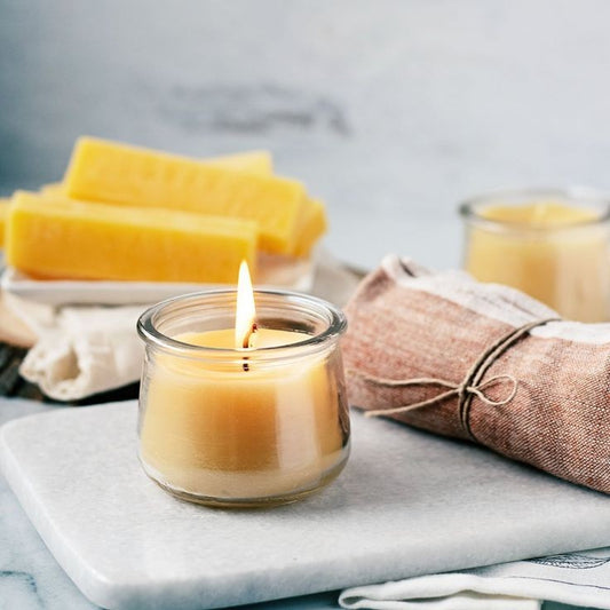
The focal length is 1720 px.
From this vantage point, how far off is the twine knot at (465, 385)?
Answer:
around 646 mm
Give me the depth of the lit candle in glass jar at (244, 396).
Answer:
around 591 mm
Can you tell me which is farther away, the glass jar rim at (263, 353) or the yellow beeswax bar at (125, 242)?
Answer:
the yellow beeswax bar
What's the distance to the spot at (246, 253) from the camera position?
Answer:
around 842 mm
Find the distance between the spot at (234, 196) and the camera.
Answer:
around 882 mm
Can you estimate how far the spot at (460, 461) is from the yellow beeswax bar at (125, 242)?
Answer:
around 258 mm
